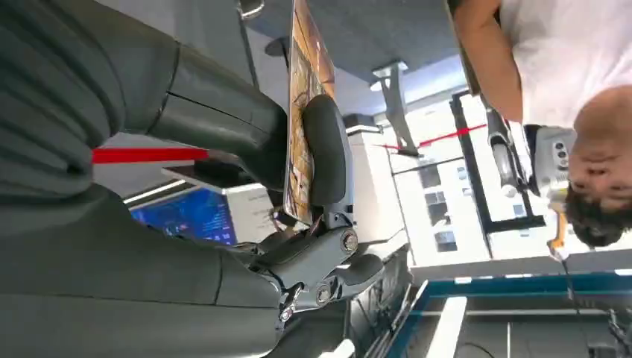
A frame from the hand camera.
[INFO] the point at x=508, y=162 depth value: 1742 mm.
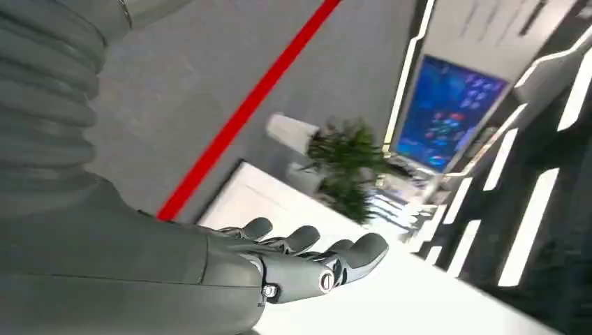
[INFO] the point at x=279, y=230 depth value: 2292 mm.
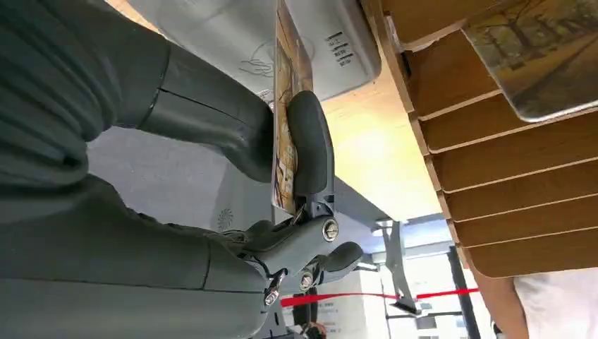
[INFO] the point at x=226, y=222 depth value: 1335 mm.
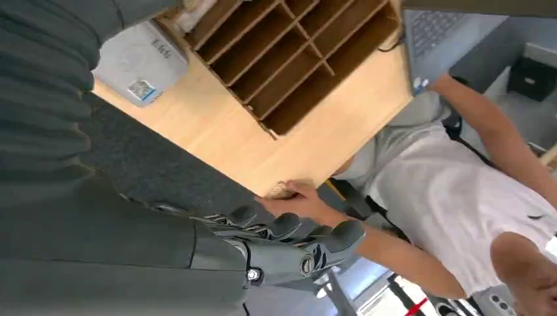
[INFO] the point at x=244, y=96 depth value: 318 mm.
